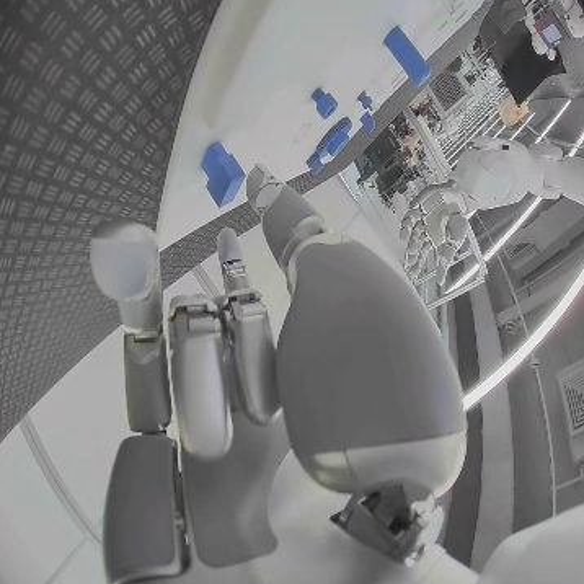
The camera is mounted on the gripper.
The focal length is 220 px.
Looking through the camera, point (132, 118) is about 5.9 cm away.
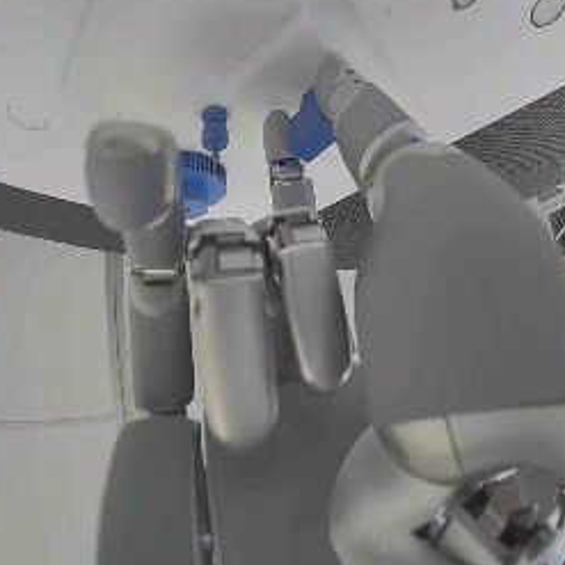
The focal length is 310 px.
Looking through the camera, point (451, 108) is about 15.8 cm away.
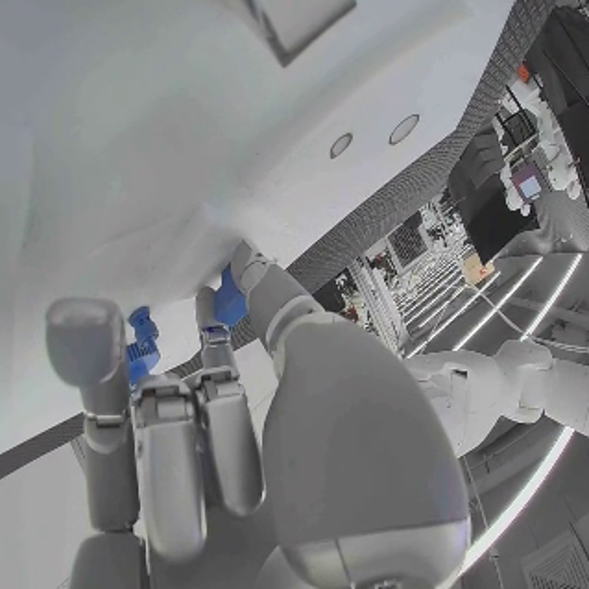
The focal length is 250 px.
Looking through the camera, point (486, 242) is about 237.0 cm away.
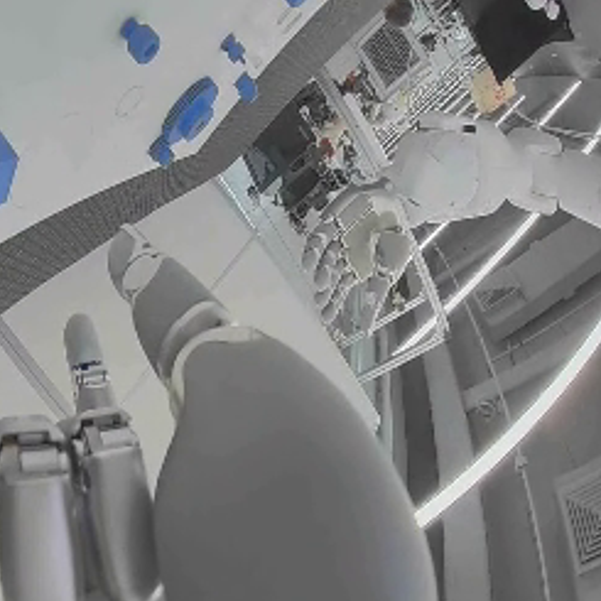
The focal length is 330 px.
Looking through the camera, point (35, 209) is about 17.2 cm away.
